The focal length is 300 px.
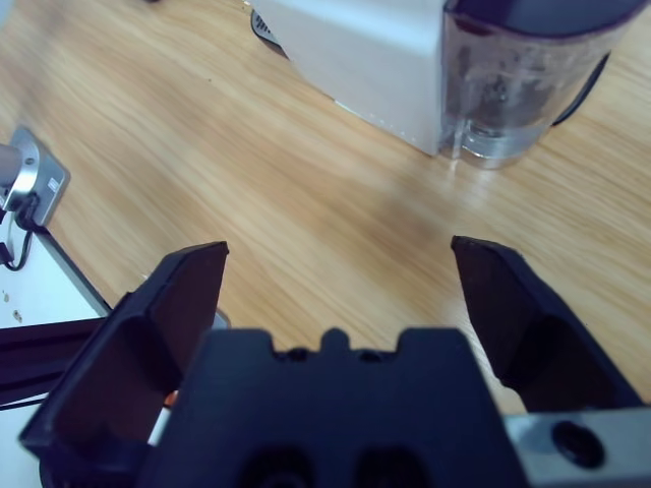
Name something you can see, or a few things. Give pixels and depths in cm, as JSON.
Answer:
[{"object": "tank", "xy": [519, 92], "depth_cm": 15.9}, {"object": "machine", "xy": [356, 52], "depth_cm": 20.0}]

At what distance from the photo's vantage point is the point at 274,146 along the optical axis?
34.8 centimetres

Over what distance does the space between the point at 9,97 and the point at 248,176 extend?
0.59 metres

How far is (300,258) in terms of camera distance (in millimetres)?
329

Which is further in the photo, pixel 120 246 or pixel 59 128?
pixel 59 128

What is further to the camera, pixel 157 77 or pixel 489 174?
pixel 157 77

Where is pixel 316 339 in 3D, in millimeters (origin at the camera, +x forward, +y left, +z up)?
(318, 18, -85)

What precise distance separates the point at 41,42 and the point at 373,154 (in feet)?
2.23

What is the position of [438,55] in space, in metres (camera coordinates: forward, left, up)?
(0.160, -0.056, 0.108)

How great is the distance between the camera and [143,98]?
420mm

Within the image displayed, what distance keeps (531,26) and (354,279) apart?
23.0cm

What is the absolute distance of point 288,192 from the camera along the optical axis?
0.34m

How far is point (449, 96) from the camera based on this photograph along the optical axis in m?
0.19

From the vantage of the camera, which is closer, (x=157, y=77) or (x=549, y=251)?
(x=549, y=251)

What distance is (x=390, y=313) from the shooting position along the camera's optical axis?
0.970 feet

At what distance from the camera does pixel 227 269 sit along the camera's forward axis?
1.177ft

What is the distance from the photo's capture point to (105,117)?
0.44 m

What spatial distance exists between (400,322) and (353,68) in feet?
0.72
